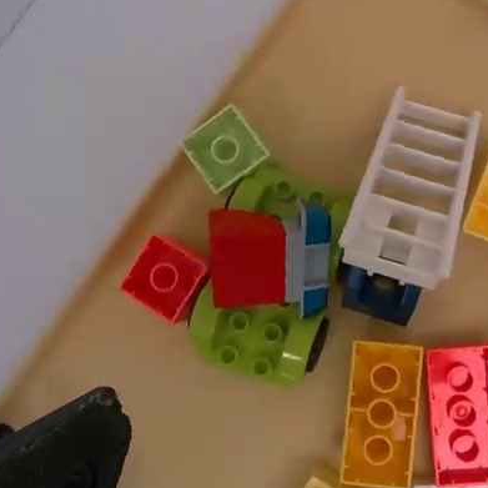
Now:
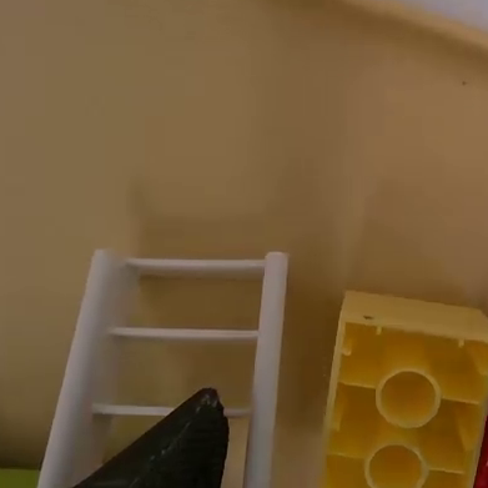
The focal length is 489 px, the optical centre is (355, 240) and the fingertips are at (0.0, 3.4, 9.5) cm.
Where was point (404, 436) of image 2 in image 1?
out of view
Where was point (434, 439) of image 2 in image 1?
out of view
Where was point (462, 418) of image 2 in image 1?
out of view
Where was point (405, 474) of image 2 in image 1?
out of view
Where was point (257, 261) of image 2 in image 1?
[464, 115]
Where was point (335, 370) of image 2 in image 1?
out of view
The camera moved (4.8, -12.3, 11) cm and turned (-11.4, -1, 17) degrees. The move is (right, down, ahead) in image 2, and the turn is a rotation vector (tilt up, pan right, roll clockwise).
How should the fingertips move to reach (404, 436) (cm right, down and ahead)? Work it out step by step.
In image 1: out of view, so can't triangulate
Estimated depth ≈ 10.0 cm
Right of the camera = (x − centre x) × depth ÷ focal length = (404 − 355) × 10.0 ÷ 489 = 1.0 cm
Down from the camera = (y − centre y) × depth ÷ focal length = (436 − 240) × 10.0 ÷ 489 = 4.0 cm
Offset = (right, down, depth) − fingertips = (1.0, 4.0, 10.0) − (0.0, 3.4, 9.5) = (1.0, 0.6, 0.5) cm
Would the fingertips close on that exact spot? yes
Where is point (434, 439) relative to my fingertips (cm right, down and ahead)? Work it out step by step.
In image 1: out of view, so can't triangulate
Estimated depth ≈ 10.0 cm
Right of the camera = (x − centre x) × depth ÷ focal length = (434 − 355) × 10.0 ÷ 489 = 1.6 cm
Down from the camera = (y − centre y) × depth ÷ focal length = (439 − 240) × 10.0 ÷ 489 = 4.1 cm
Offset = (right, down, depth) − fingertips = (1.6, 4.1, 10.0) − (0.0, 3.4, 9.5) = (1.6, 0.7, 0.5) cm
Would the fingertips close on that exact spot? yes
